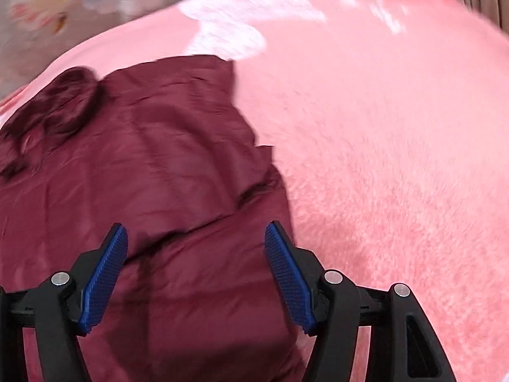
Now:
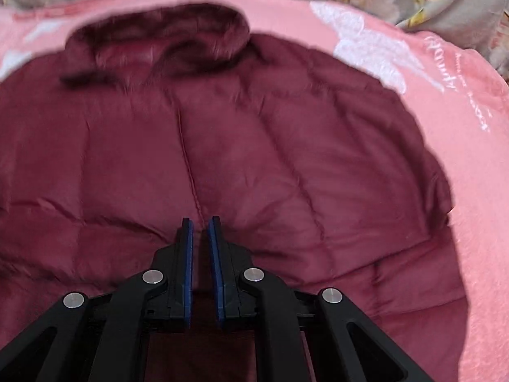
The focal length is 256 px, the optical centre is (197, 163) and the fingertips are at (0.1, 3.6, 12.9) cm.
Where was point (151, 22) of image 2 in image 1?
[40, 105]
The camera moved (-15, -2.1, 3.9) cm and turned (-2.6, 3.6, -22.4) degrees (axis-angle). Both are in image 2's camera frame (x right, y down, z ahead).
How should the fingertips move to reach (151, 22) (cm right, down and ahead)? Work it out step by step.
In image 1: (40, 105)
Lens distortion: too large to triangulate
Depth by eye: about 28.1 cm
Right of the camera: about -5.6 cm
Down from the camera: about -17.7 cm
Offset = (right, down, depth) - fingertips = (-5.6, -17.7, 28.1) - (0.1, 3.6, 12.9) = (-5.7, -21.3, 15.2) cm
Between the fingers? no
